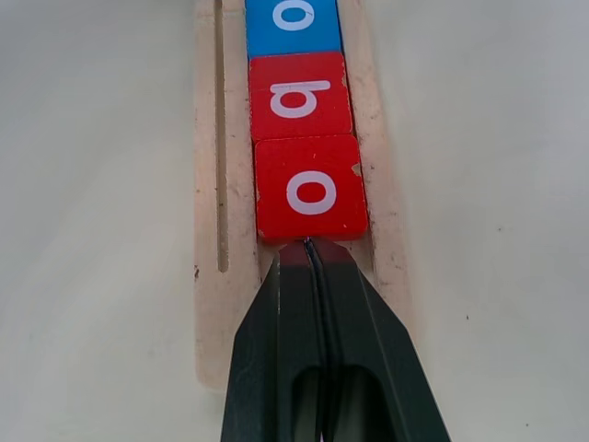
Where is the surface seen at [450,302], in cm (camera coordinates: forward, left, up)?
(11.2, -5.0, -2.5)

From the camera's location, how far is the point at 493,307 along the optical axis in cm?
11.3

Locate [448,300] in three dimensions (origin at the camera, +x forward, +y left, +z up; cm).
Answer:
(11.2, -4.9, -2.5)

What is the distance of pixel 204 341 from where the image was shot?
10.2cm

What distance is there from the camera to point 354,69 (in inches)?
4.98

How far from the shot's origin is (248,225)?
109 millimetres

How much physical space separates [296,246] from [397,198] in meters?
0.045

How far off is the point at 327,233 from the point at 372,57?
0.071 meters

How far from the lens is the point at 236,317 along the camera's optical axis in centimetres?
10.2

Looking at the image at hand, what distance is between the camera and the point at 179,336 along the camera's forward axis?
0.364 feet

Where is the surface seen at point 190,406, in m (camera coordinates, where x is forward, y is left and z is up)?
(0.106, 0.029, -0.055)

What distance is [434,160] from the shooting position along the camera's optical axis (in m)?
0.124

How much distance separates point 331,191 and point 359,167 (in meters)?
0.012

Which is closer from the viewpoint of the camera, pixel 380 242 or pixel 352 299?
pixel 352 299

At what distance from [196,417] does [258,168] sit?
2.99 inches

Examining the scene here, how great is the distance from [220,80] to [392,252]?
8.4 centimetres

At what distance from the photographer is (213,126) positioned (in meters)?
0.123

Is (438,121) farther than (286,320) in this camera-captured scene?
Yes

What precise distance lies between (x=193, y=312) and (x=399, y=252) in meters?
0.065

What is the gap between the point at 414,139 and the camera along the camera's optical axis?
0.125 metres

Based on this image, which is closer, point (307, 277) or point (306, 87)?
point (307, 277)
